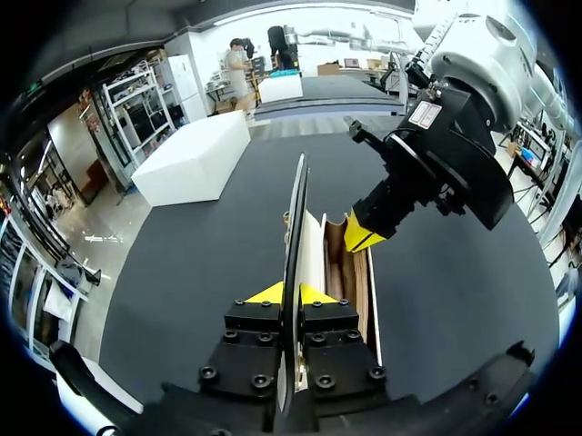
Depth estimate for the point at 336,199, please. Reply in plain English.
The point at 336,199 is at a depth of 45.4 centimetres.

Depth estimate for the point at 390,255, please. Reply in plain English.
The point at 390,255 is at a depth of 33.0 centimetres.

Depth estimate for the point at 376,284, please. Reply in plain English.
The point at 376,284 is at a depth of 29.8 centimetres.

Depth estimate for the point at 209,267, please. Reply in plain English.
The point at 209,267 is at a depth of 37.2 centimetres.

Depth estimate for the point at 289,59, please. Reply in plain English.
The point at 289,59 is at a depth of 314.1 centimetres.

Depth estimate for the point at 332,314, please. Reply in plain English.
The point at 332,314 is at a depth of 7.8 centimetres.

